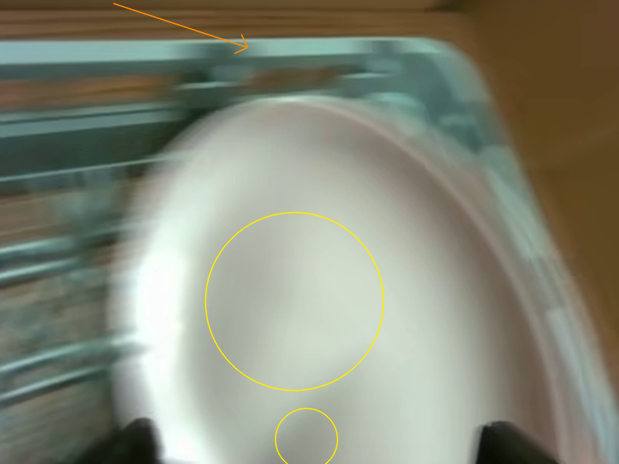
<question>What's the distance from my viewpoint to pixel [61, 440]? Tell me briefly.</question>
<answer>Around 0.230 m.</answer>
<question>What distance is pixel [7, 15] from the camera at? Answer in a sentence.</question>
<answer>The camera is 0.299 m from pixel [7, 15].</answer>
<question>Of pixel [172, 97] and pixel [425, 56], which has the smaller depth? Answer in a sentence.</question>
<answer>Pixel [172, 97] is in front.</answer>
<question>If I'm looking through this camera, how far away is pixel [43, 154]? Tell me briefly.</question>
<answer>Depth: 0.242 m.</answer>
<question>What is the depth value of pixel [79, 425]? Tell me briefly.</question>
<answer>About 0.234 m.</answer>
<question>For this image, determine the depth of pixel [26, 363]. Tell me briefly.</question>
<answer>Approximately 0.235 m.</answer>
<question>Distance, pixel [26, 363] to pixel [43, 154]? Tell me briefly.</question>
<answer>Roughly 0.094 m.</answer>
